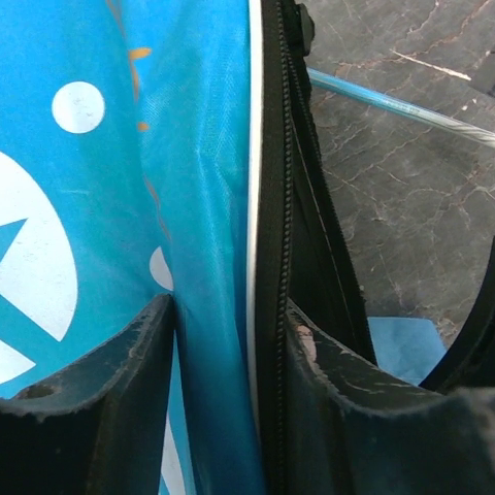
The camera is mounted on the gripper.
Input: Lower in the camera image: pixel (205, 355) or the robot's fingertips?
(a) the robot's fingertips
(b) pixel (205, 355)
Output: (b) pixel (205, 355)
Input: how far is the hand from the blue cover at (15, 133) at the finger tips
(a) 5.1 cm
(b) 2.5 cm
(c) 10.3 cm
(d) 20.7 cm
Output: (c) 10.3 cm
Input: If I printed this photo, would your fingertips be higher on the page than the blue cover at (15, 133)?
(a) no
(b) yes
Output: (a) no
